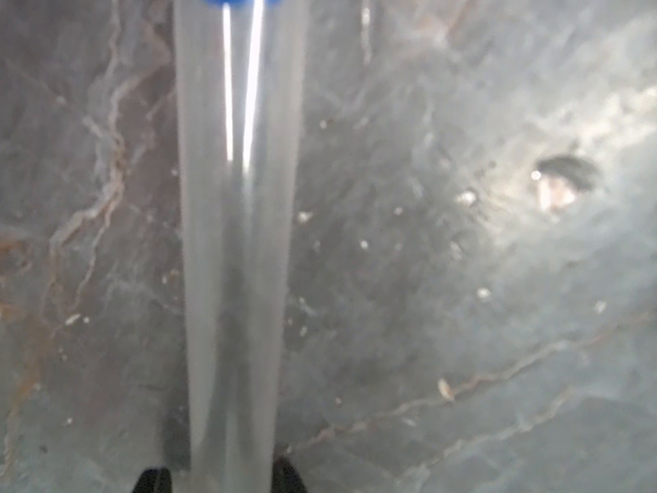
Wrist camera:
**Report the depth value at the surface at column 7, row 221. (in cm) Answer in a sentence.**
The surface at column 7, row 221 appears at a camera distance of 7.1 centimetres.

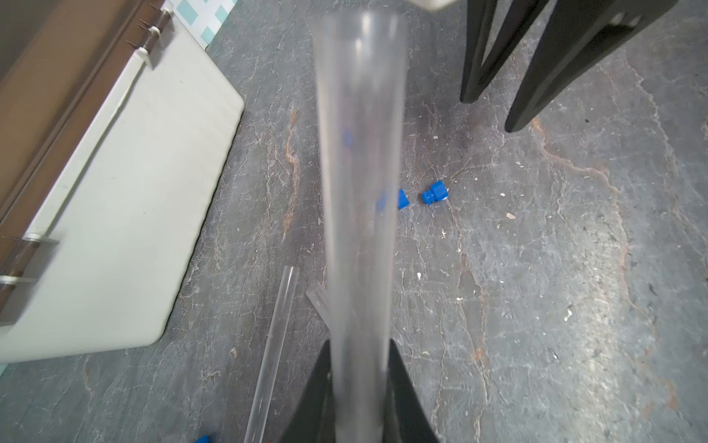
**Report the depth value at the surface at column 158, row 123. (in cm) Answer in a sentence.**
The surface at column 158, row 123 appears at a camera distance of 24.4 centimetres.

